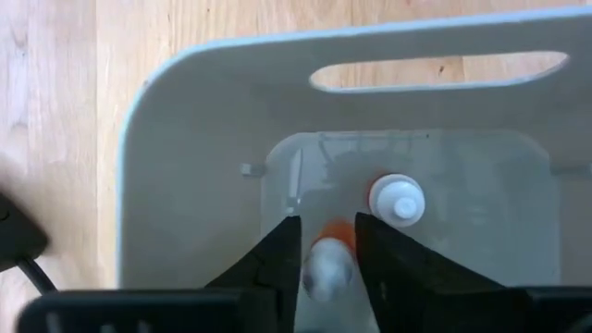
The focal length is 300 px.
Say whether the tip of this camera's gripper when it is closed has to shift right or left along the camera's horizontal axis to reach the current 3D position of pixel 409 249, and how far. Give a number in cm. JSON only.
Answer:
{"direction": "right", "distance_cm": 1.8}

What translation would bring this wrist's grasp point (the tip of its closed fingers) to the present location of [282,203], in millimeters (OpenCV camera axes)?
(-17, -4, 27)

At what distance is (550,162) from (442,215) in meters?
0.045

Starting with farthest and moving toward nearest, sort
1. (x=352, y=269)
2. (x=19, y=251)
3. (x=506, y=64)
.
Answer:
(x=19, y=251)
(x=506, y=64)
(x=352, y=269)

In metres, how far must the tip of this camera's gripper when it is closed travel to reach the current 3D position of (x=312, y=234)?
0.027

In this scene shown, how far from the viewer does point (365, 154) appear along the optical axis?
13.1cm

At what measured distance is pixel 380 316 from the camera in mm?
84

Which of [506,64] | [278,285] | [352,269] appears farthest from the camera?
[506,64]

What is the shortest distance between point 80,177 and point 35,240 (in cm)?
3.9

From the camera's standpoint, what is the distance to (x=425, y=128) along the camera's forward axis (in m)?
0.123

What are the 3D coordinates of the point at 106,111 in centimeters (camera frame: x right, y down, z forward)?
(-10.5, -3.2, 16.2)

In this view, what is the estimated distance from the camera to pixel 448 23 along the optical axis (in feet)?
0.164

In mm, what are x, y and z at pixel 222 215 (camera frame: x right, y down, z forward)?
(-25, 16, 100)

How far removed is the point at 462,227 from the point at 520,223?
0.070ft

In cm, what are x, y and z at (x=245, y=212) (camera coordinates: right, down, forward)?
(-2.1, 1.7, 11.8)

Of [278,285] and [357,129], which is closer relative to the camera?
[278,285]

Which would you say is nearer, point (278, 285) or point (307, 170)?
point (278, 285)

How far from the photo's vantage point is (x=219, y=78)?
2.88 inches

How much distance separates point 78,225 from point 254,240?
10.7 centimetres

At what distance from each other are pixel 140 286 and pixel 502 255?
12.8 centimetres

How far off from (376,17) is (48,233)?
8.11 inches

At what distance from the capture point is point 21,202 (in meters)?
0.170

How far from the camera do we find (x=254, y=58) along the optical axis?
6.5 centimetres

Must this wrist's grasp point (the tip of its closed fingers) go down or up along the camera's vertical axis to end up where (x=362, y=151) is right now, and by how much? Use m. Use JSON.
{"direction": "up", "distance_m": 0.027}

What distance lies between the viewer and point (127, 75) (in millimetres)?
161

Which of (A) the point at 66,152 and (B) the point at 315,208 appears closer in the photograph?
(B) the point at 315,208

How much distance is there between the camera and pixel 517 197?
0.387 feet
